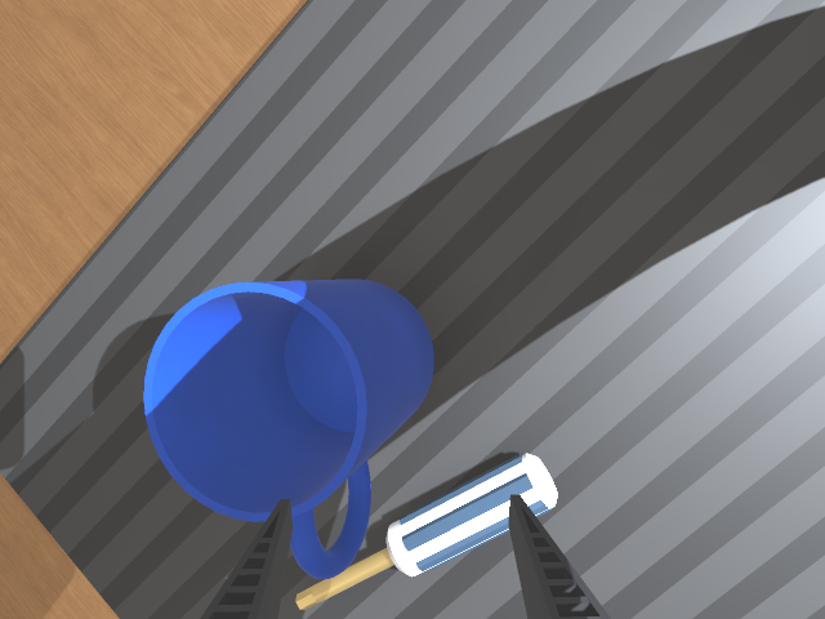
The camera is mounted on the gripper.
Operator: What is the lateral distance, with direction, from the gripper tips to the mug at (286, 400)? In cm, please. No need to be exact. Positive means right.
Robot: -5
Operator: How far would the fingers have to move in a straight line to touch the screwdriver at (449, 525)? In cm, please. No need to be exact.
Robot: 10
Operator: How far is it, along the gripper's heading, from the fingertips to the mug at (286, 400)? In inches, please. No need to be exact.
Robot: 5
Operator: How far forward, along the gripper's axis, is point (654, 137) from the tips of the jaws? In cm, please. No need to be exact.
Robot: 13
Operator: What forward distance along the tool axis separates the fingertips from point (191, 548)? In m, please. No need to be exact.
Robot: 0.12
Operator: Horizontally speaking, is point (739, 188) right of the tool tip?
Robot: Yes.
